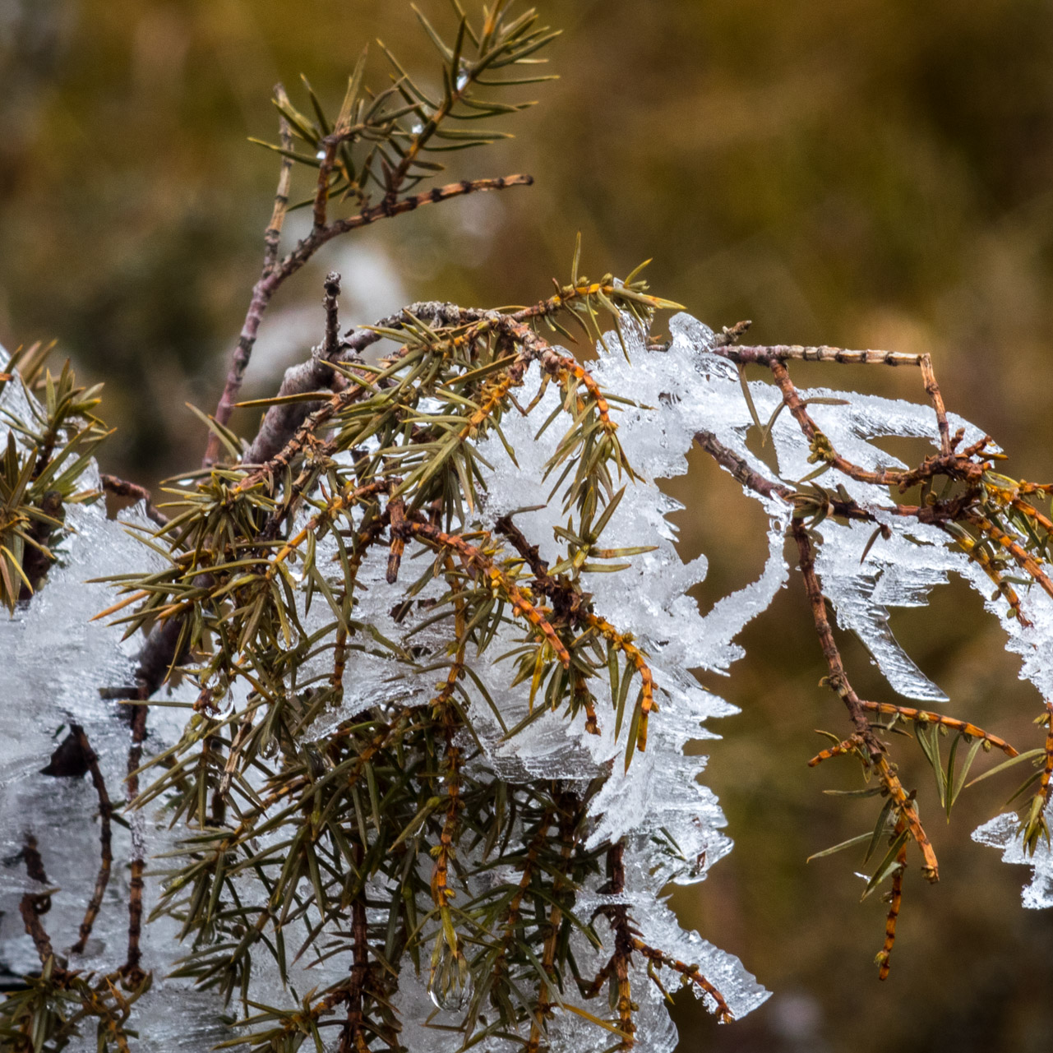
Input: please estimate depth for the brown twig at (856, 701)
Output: 17.9 cm
